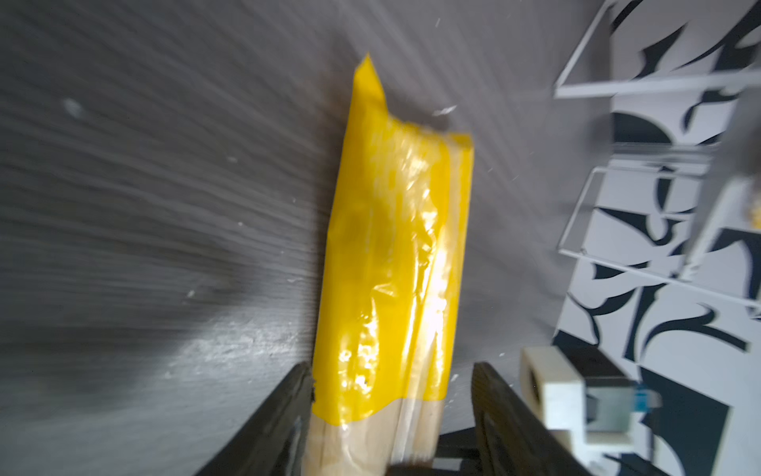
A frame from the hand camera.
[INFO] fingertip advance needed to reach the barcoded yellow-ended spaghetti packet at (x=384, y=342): 3 cm
